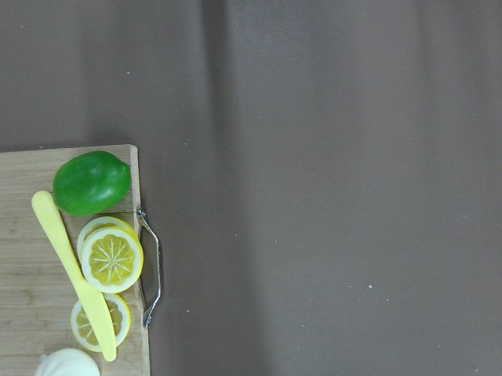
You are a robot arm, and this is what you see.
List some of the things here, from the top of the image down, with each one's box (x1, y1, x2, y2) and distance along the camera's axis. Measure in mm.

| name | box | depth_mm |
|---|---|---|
| wooden cutting board | [0, 145, 150, 376] | 353 |
| yellow knife | [31, 191, 116, 361] | 338 |
| lemon slice | [77, 216, 136, 259] | 338 |
| lemon slice | [80, 226, 144, 293] | 330 |
| lemon slice | [71, 294, 131, 352] | 344 |

